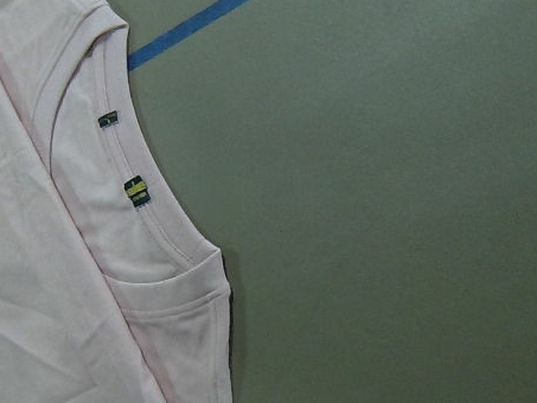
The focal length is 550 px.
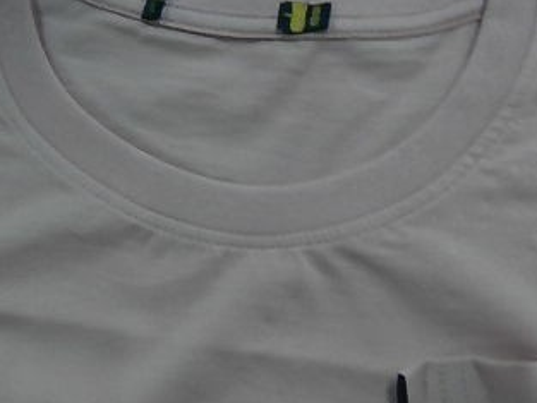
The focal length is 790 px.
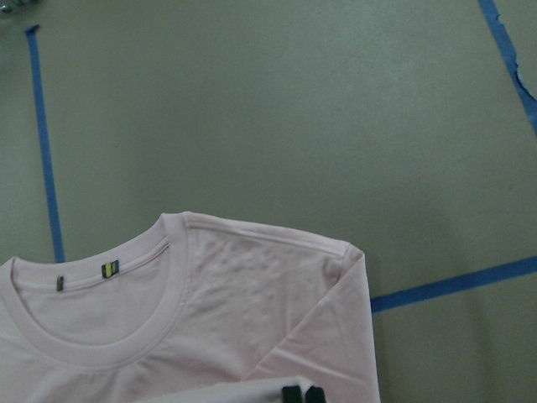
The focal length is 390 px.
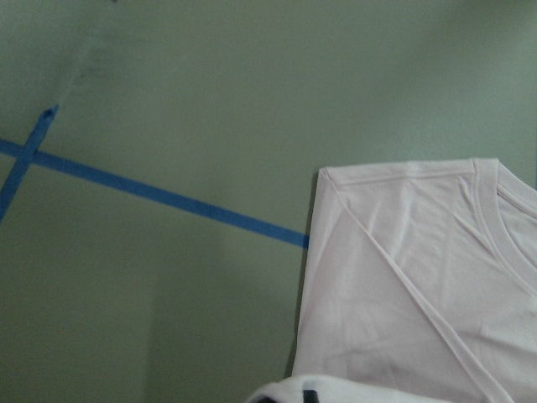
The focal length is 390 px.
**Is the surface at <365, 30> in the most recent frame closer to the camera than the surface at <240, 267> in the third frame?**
no

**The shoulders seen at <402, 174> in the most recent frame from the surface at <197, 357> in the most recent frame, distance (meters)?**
0.208 m

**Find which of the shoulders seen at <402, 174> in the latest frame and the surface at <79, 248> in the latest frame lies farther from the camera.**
the shoulders seen at <402, 174> in the latest frame

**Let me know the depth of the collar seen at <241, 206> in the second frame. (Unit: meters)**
0.249 m

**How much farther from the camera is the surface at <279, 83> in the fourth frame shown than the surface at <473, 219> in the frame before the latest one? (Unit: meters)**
0.056 m

